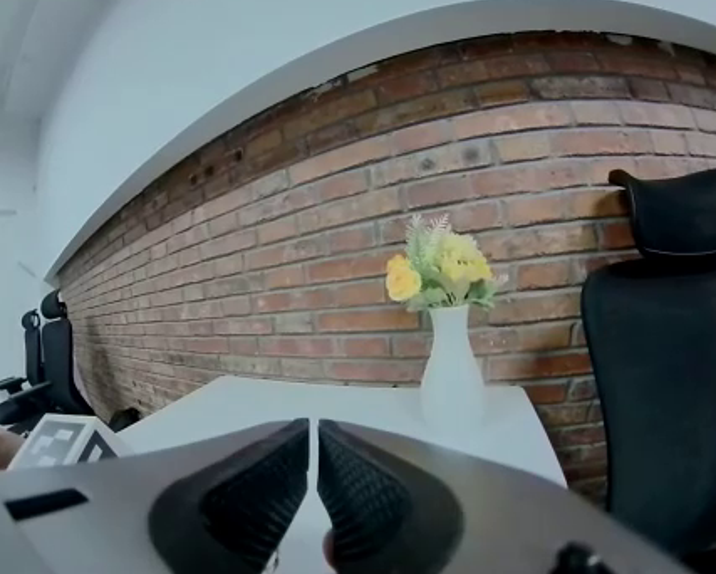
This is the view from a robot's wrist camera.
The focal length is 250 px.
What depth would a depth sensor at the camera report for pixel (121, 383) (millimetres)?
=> 1057 mm
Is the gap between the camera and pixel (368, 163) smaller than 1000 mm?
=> yes
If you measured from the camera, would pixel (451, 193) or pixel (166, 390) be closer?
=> pixel (451, 193)
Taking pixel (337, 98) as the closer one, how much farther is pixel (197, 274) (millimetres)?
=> 200 mm
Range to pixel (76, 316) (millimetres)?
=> 1256 mm
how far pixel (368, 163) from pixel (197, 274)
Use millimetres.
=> 606 mm
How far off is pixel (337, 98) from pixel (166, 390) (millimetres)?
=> 1242 mm
